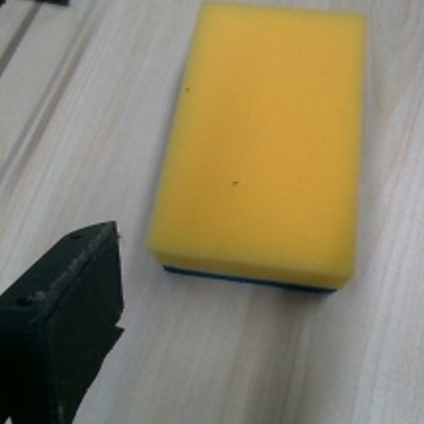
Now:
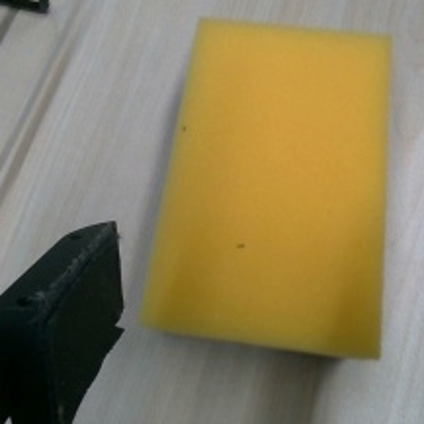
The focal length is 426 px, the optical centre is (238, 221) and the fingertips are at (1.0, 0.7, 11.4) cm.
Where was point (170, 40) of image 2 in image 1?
[177, 27]
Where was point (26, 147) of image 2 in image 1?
[48, 116]
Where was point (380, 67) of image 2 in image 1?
[357, 39]
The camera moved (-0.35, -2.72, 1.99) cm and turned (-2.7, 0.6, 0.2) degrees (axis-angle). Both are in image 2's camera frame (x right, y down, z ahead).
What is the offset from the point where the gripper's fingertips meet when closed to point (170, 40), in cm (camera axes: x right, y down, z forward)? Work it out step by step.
Match in image 1: (177, 27)
Lens distortion: small
With the camera's turn undone = (177, 27) rotated by (2.7, -0.6, -0.2) degrees = (170, 2)
Parallax in y = 2 − 40 = -38 px
Pixels from centre = 2 − 221 = -219 px
Depth = (focal length × move down − pixels from centre × move ahead) ÷ parallax = (426 × (-2.72) − (-219) × 1.99) ÷ (-38) = (-1158.72 − (-435.81)) ÷ (-38) = -722.91 ÷ (-38) = 19.0 cm
Right of the camera = (x − centre x) × depth ÷ focal length = (170 − 238) × 19.0 ÷ 426 = -3.0 cm
Down from the camera = (y − centre y) × depth ÷ focal length = (40 − 221) × 19.0 ÷ 426 = -8.1 cm
Offset = (right, down, depth) − fingertips = (-3.0, -8.1, 19.0) − (1.0, 0.7, 11.4) = (-4.0, -8.8, 7.6) cm
Is that point where the fingertips would close? no
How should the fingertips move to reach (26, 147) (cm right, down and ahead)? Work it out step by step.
Match in image 1: (48, 116)
Lens distortion: small
With the camera's turn undone = (48, 116) rotated by (2.7, -0.6, -0.2) degrees = (40, 95)
Parallax in y = 95 − 147 = -52 px
Pixels from centre = 95 − 221 = -126 px
Depth = (focal length × move down − pixels from centre × move ahead) ÷ parallax = (426 × (-2.72) − (-126) × 1.99) ÷ (-52) = (-1158.72 − (-250.74)) ÷ (-52) = -907.98 ÷ (-52) = 17.5 cm
Right of the camera = (x − centre x) × depth ÷ focal length = (26 − 238) × 17.5 ÷ 426 = -8.7 cm
Down from the camera = (y − centre y) × depth ÷ focal length = (147 − 221) × 17.5 ÷ 426 = -3.0 cm
Offset = (right, down, depth) − fingertips = (-8.7, -3.0, 17.5) − (1.0, 0.7, 11.4) = (-9.7, -3.7, 6.1) cm
Is that point where the fingertips would close? no
